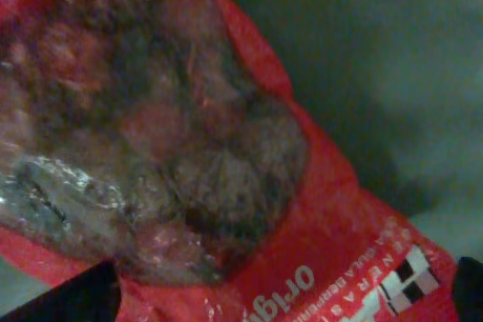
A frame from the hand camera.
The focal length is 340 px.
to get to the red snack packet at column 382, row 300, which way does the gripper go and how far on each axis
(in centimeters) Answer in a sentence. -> Travel 2.7cm right, 0.3cm down and 0.5cm back.
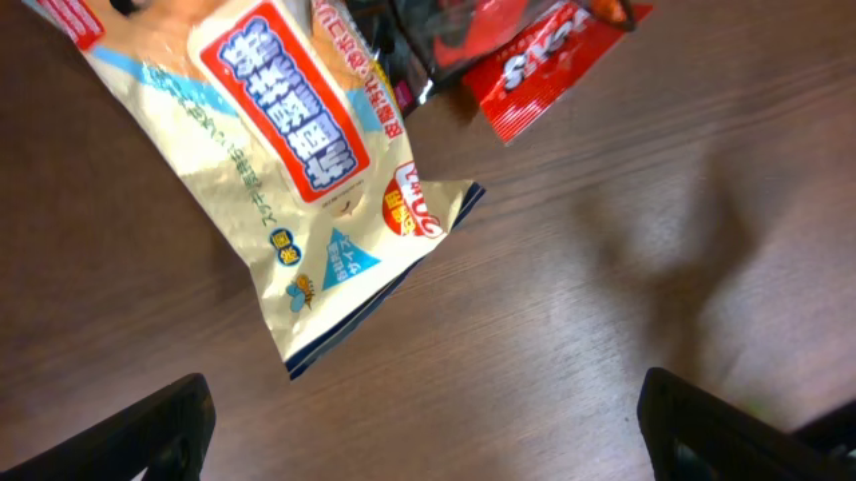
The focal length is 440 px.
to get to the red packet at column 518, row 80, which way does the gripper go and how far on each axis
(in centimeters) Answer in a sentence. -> Travel 5.0cm right, 4.6cm up and 18.8cm forward.
